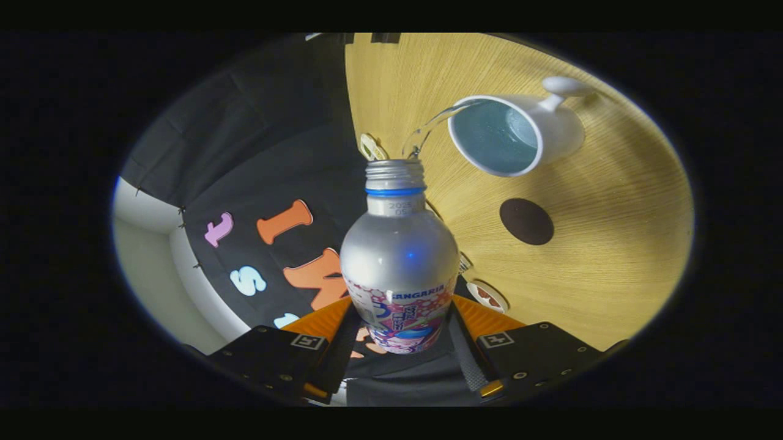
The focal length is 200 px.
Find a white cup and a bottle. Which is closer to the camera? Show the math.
White cup: at (515, 132), depth: about 12.6 cm
Bottle: at (398, 251), depth: about 8.1 cm
Compare the depths: 8.1 < 12.6
Closer: bottle
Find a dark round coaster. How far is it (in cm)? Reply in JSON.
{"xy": [526, 219], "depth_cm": 20.0}
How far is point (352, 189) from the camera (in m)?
0.683
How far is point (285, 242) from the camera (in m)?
0.646
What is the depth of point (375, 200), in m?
0.088
